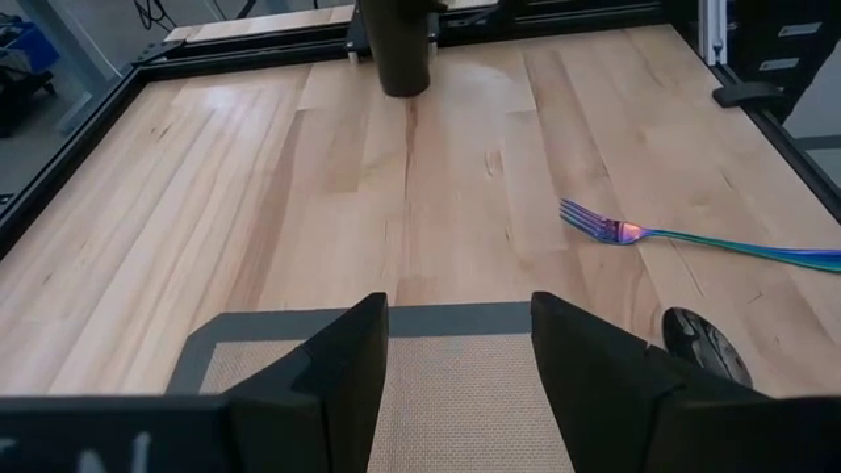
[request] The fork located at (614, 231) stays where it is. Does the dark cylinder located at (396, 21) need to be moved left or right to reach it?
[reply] right
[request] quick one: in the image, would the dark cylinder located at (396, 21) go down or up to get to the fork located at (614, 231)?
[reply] down
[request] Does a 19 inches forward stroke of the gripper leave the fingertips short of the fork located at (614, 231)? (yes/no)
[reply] No
